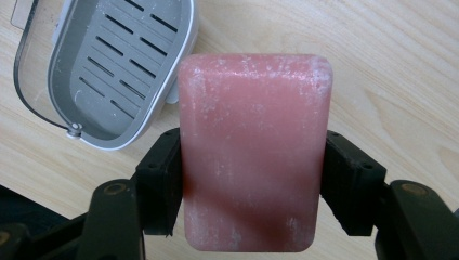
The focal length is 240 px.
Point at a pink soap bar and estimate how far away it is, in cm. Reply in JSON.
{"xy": [254, 146], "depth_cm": 7.9}
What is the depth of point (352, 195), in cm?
7.2
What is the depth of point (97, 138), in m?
0.162
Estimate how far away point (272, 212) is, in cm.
8.5
